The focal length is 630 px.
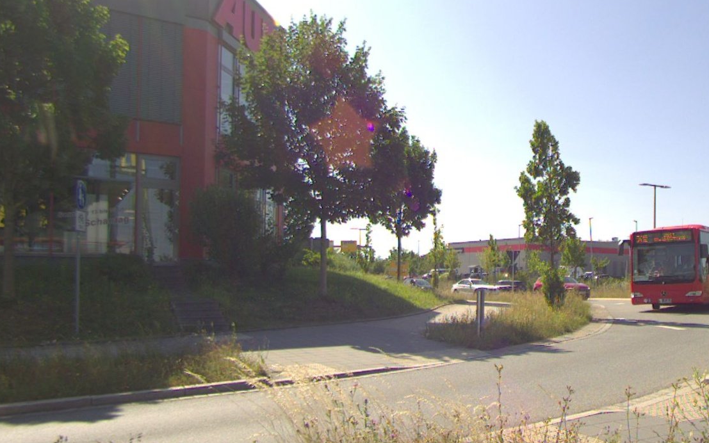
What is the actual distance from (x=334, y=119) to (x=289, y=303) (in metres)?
5.05

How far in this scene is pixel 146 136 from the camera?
23136mm

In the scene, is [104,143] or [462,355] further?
[104,143]

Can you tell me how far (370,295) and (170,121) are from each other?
9.28 m

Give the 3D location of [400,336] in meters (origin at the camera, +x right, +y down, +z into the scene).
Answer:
(1.00, 2.37, 13.41)

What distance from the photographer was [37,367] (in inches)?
323

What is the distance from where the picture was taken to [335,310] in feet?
59.0

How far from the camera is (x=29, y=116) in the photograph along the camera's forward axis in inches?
577

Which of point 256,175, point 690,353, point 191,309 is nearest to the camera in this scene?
point 690,353

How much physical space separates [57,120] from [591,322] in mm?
13329

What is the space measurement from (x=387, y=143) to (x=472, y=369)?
999cm

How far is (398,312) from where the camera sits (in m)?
18.7

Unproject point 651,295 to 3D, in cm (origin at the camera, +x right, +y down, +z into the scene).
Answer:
(1054, 250, 2109)

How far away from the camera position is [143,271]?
19.5m

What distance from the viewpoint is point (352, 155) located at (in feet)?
57.2

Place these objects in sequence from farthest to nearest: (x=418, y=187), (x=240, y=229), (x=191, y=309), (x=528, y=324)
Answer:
1. (x=418, y=187)
2. (x=240, y=229)
3. (x=191, y=309)
4. (x=528, y=324)

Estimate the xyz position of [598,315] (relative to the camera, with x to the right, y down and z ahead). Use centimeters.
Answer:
(727, 270, 1792)

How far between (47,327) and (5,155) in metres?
4.02

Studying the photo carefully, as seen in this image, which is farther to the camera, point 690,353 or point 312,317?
point 312,317

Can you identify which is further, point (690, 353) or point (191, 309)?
point (191, 309)

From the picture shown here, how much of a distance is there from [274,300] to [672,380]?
39.2 ft

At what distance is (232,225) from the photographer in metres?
20.7

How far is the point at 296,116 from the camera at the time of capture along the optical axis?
56.7 feet
